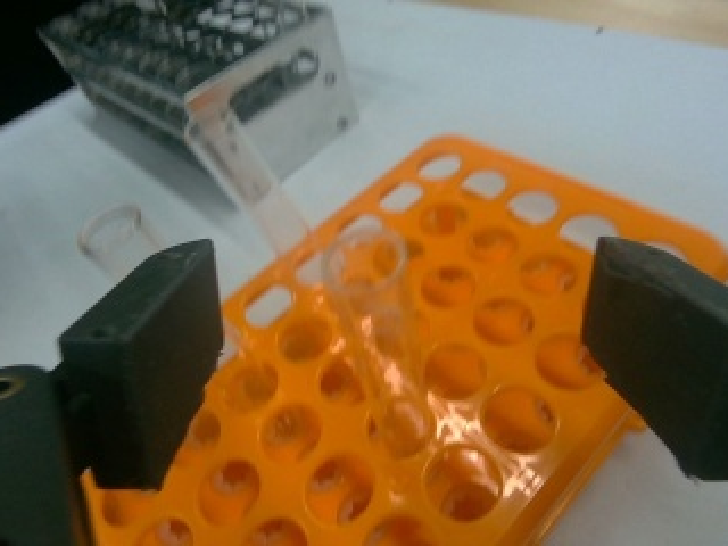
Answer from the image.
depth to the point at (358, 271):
9.4 cm
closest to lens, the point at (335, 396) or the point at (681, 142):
the point at (335, 396)
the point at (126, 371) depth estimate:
6.6 cm
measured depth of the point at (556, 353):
14.2 cm
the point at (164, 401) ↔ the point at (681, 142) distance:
27.0 cm
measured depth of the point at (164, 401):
7.6 cm
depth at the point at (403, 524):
12.1 cm
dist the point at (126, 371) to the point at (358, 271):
4.4 cm
